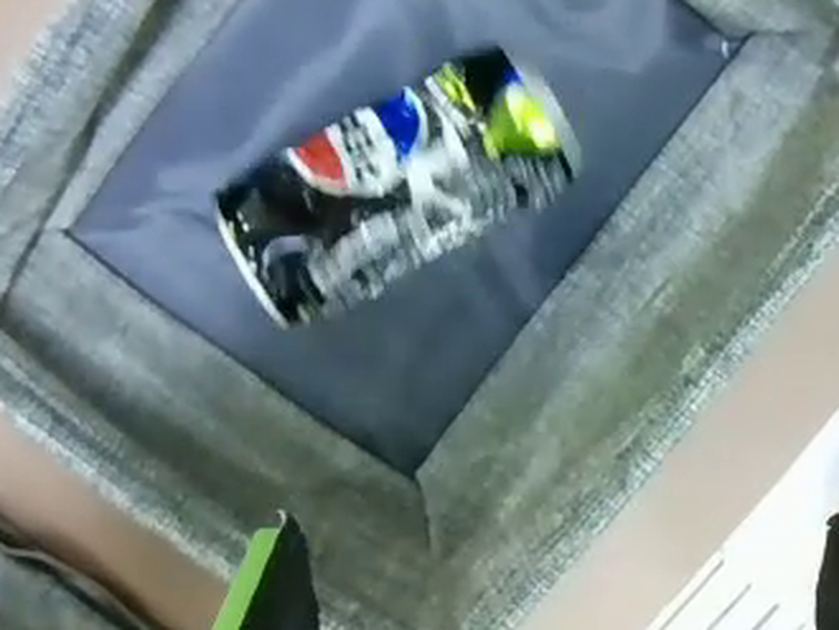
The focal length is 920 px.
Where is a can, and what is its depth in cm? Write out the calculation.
Location: (410, 176)
Edge pixels: (239, 271), (555, 101)
Apparent size = sqrt((555 - 239)^2 + (271 - 101)^2) = 359 px
Physical size: about 11.6 cm
Depth = focal length * physical size / apparent size = 920 * 11.6 / 359 = 29.7 cm
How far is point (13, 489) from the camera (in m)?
0.322
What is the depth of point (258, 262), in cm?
27.8
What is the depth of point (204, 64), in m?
0.299
